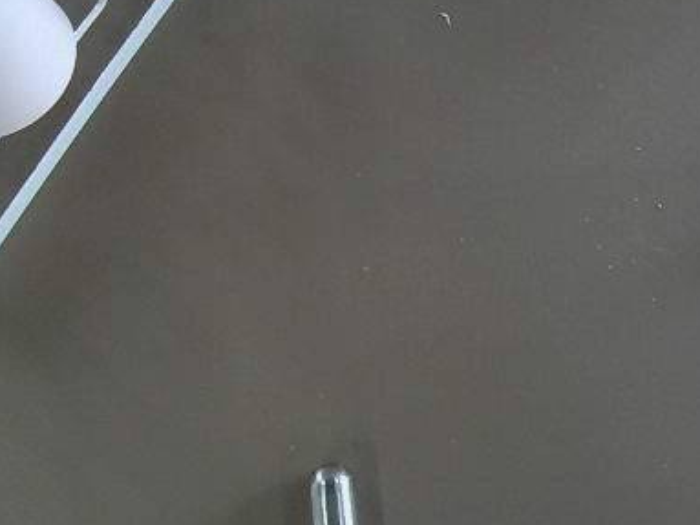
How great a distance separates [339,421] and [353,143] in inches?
5.60

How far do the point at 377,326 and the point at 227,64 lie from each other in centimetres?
15.6

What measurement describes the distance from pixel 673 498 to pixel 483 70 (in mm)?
241

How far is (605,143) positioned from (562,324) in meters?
0.098

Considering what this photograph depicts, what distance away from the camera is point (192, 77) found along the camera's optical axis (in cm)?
44.5

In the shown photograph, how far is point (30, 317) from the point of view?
43.6cm

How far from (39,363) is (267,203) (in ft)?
0.453

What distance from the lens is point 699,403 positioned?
425mm

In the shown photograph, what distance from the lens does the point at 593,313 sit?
0.430 meters

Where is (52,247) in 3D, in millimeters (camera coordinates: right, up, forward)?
(-149, 7, 439)

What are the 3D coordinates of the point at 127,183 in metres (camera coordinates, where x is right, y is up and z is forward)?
(-0.113, 0.040, 0.441)

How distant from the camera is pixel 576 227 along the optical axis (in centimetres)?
43.4

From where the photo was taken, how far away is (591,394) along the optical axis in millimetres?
426

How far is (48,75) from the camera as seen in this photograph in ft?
1.151

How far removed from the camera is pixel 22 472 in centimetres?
42.9

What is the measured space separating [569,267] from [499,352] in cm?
5.7

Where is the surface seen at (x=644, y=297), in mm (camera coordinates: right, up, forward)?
(152, -18, 430)

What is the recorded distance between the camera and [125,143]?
0.443 meters
